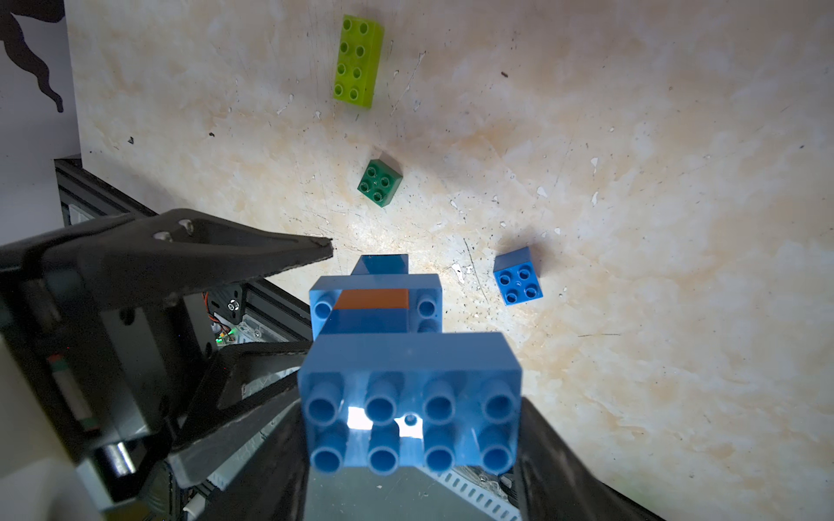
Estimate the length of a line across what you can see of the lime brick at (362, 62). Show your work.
Physical span ≈ 3.7 cm
Endpoints: (337, 58), (378, 65)
Apparent span = √((378 - 337)² + (65 - 58)²) = 42 px
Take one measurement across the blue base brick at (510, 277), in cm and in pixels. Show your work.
Physical span ≈ 3.1 cm
Endpoints: (497, 282), (534, 271)
Apparent span = √((534 - 497)² + (282 - 271)²) = 39 px
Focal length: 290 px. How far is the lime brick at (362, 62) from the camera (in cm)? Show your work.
Distance = focal length · physical span / apparent span = 290 · 3.7 / 42 = 25.5 cm
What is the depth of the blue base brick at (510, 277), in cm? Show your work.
Distance = focal length · physical span / apparent span = 290 · 3.1 / 39 = 23.1 cm
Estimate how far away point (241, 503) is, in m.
0.063
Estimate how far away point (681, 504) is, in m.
0.292
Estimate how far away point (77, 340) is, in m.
0.101
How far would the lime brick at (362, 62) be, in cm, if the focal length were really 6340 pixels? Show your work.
Distance = focal length · physical span / apparent span = 6340 · 3.7 / 42 = 558.5 cm
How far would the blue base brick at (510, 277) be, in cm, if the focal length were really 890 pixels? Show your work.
Distance = focal length · physical span / apparent span = 890 · 3.1 / 39 = 70.7 cm
